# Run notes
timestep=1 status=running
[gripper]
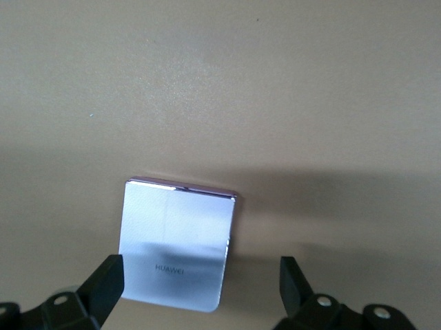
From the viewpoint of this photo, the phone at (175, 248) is 17.9 cm away.
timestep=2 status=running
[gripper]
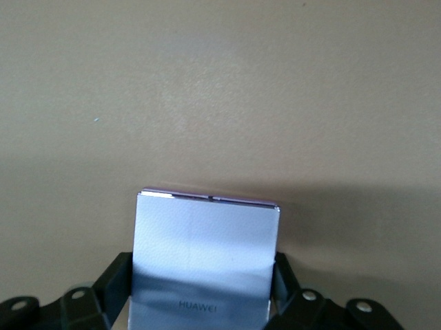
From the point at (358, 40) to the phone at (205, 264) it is 14.0 cm.
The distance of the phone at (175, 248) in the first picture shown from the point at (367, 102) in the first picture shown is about 15.9 cm.
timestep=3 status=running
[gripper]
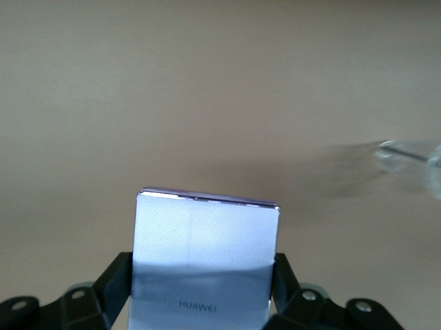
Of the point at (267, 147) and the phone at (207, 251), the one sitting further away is the point at (267, 147).
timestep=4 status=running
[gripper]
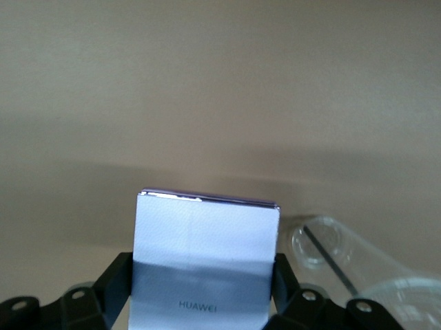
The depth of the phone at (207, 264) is 13.4 cm.
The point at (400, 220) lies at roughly 29.8 cm from the camera.
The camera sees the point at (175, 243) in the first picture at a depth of 17.9 cm.
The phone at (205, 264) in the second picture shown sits 13.3 cm from the camera.
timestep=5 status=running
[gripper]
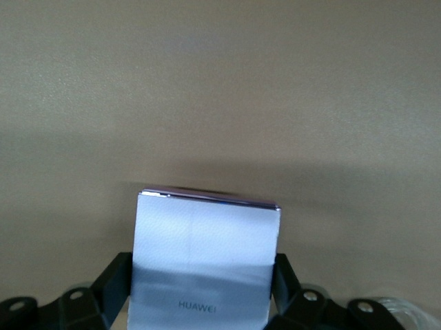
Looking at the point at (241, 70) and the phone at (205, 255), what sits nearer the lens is the phone at (205, 255).
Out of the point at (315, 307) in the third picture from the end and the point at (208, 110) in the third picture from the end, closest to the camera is the point at (315, 307) in the third picture from the end.
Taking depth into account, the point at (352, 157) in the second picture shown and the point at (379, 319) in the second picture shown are 7.7 cm apart.
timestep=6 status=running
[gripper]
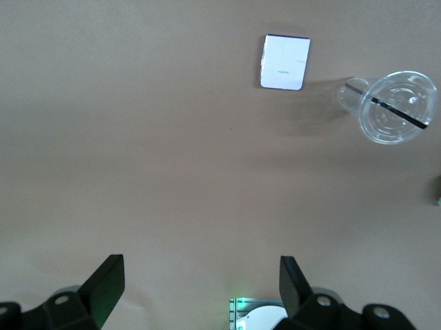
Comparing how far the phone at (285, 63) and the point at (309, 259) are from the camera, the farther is the point at (309, 259).
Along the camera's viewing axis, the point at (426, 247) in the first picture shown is 17.8 cm out.
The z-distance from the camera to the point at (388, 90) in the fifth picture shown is 17.3 cm.
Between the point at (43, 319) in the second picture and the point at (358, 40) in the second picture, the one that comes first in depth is the point at (43, 319) in the second picture.
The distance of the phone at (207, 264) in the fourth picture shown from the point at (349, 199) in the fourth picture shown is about 21.5 cm.
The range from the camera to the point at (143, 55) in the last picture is 47.6 cm.
